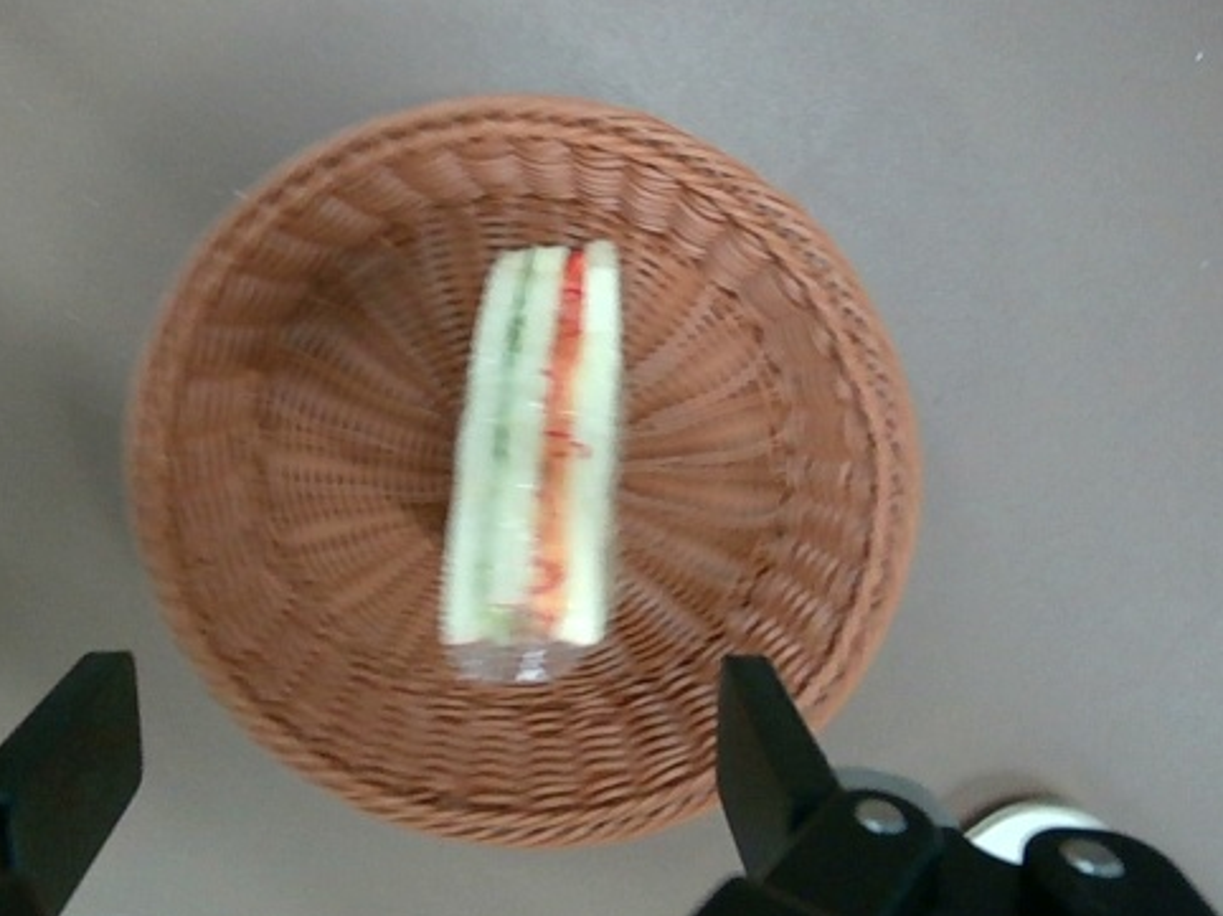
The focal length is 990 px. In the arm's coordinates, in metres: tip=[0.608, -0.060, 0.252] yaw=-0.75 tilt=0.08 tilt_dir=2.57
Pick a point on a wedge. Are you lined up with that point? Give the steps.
Wedge: at (539, 468)
Going straight down, the gripper lands at: (507, 425)
Error right in the picture ≈ 0.011 m
Error up in the picture ≈ -0.012 m
Picture right, in the arm's axes = (cos(yaw), sin(yaw)) = (cos(-0.75), sin(-0.75)) = (0.732, -0.682)
Picture up, in the arm's axes = (-sin(yaw), cos(yaw)) = (0.682, 0.732)
Move = error right × picture right + error up × picture up = 0.011 × (0.732, -0.682) + (-0.012) × (0.682, 0.732) = (0.000, -0.016) m
New position = tip + move = (0.608, -0.060) + (0.000, -0.016) = (0.608, -0.076) m
Distance to move = √(0.000² + (-0.016)²) = 0.016 m
Lined up (within 0.02 m)? 0.016 < 0.02, so yes
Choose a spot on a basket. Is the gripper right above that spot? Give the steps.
Basket: at (275, 496)
Going straight down, the gripper lands at: (507, 425)
Error right in the picture ≈ -0.104 m
Error up in the picture ≈ -0.051 m
Picture right, in the arm's axes = (cos(yaw), sin(yaw)) = (cos(-0.75), sin(-0.75)) = (0.732, -0.682)
Picture up, in the arm's axes = (-sin(yaw), cos(yaw)) = (0.682, 0.732)
Move = error right × picture right + error up × picture up = -0.104 × (0.732, -0.682) + (-0.051) × (0.682, 0.732) = (-0.111, 0.034) m
New position = tip + move = (0.608, -0.060) + (-0.111, 0.034) = (0.497, -0.026) m
Distance to move = √((-0.111)² + 0.034²) = 0.116 m
Lined up (within 0.02 m)? 0.116 ≥ 0.02, so no
